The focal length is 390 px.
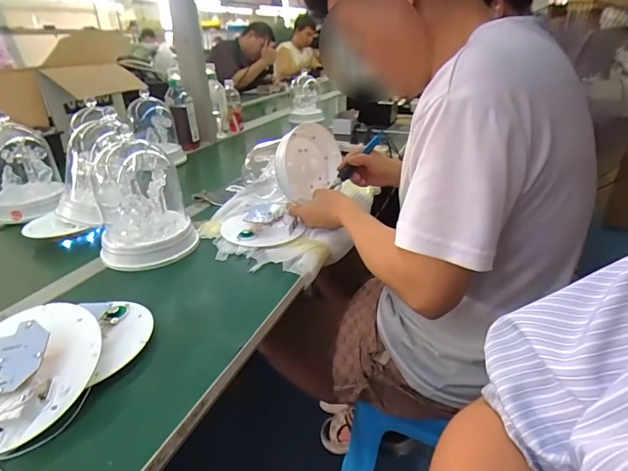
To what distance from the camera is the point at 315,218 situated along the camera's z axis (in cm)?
66.3

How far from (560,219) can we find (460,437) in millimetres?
321

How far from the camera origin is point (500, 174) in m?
0.411

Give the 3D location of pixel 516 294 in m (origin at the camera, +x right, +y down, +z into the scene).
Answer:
(0.275, 0.079, 0.529)

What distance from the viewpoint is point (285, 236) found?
660mm

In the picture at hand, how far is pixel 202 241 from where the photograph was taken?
2.208 ft

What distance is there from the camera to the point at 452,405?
2.043 feet

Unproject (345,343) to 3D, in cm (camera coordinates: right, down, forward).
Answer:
(5.5, 18.8, 68.1)

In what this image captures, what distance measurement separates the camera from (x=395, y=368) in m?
0.641

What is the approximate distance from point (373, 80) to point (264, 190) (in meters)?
0.352

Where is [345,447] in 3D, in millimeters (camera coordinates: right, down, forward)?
(74, 505, 936)

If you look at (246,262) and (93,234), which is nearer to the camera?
(246,262)

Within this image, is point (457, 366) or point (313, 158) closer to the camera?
point (457, 366)

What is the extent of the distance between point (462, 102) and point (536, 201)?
152mm

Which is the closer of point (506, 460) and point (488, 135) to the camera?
point (506, 460)

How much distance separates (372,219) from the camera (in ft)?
1.955

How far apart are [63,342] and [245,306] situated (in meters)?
0.204

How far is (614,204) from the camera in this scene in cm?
184.2

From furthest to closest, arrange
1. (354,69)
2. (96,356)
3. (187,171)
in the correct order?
(187,171) → (354,69) → (96,356)

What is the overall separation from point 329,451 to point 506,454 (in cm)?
82.0

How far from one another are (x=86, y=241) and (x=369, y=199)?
21.80 inches

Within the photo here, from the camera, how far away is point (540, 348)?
24.0 centimetres

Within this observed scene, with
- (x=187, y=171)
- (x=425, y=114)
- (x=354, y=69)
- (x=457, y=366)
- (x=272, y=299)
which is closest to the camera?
(x=425, y=114)
